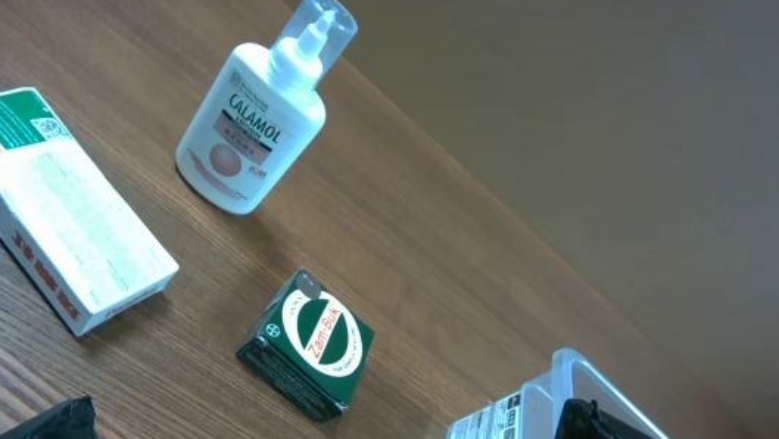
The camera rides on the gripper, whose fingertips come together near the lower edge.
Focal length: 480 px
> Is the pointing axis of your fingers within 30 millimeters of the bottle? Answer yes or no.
no
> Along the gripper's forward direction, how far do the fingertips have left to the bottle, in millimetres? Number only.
195
